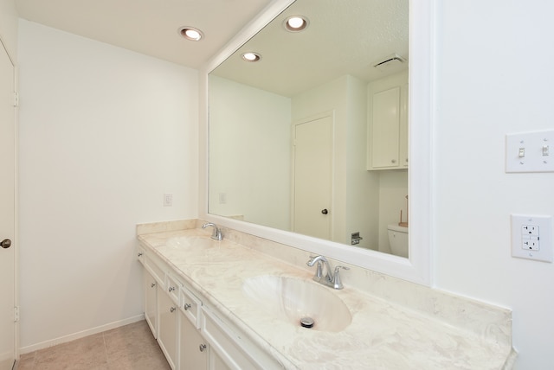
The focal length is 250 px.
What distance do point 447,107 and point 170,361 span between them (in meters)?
1.97

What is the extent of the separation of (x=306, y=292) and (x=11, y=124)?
2.07 m

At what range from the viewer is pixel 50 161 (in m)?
1.80

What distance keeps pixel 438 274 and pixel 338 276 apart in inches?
15.0

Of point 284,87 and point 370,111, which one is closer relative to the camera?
point 370,111

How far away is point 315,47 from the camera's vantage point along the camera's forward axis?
155 cm

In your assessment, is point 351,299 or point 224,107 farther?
point 224,107

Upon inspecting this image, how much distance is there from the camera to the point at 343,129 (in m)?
1.40

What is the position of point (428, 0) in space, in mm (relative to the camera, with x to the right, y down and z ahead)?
(517, -629, 834)

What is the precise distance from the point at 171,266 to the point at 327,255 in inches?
34.3

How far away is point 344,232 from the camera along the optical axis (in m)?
1.26

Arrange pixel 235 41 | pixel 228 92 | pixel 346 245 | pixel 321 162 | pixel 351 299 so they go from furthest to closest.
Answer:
1. pixel 228 92
2. pixel 235 41
3. pixel 321 162
4. pixel 346 245
5. pixel 351 299

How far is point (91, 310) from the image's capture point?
1968 millimetres

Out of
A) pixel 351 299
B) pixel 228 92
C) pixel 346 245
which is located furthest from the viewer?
pixel 228 92

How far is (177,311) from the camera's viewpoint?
1.39 metres

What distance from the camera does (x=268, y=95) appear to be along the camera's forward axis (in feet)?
6.51

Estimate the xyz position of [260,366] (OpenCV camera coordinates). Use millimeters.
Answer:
(-51, 547, 740)

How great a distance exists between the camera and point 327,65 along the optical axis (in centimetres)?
150

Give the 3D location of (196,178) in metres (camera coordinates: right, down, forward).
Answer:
(-0.80, -0.06, 2.44)

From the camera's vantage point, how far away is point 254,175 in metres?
2.13

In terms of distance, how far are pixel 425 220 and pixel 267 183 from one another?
4.30 ft

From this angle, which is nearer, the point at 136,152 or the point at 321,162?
the point at 321,162

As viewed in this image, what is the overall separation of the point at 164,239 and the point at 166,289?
22.3 inches
